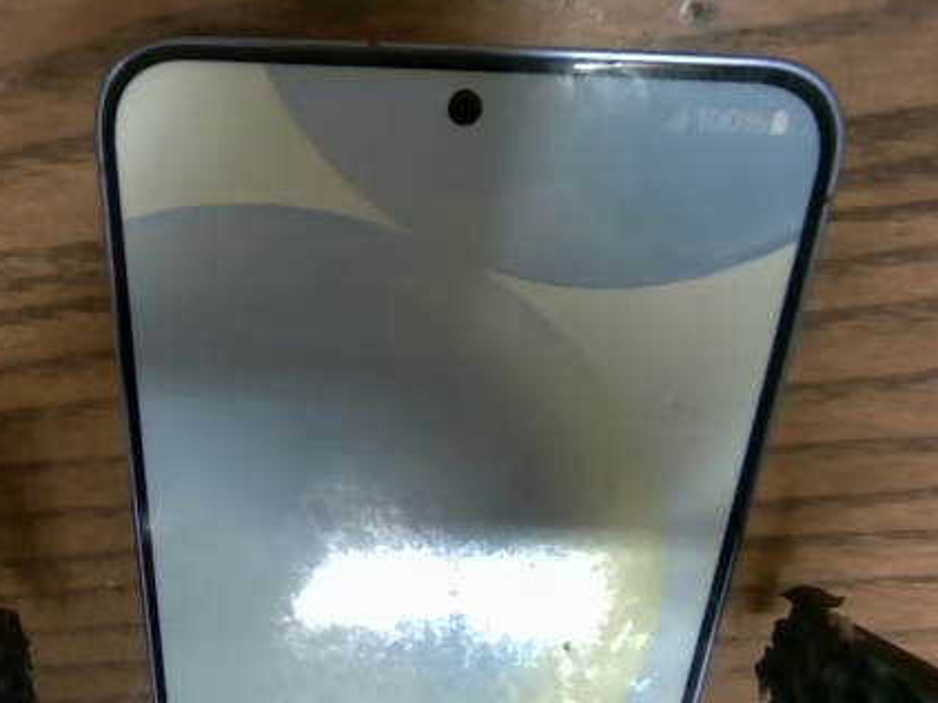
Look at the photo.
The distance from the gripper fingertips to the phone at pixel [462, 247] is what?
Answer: The phone at pixel [462, 247] is 5.4 cm away.
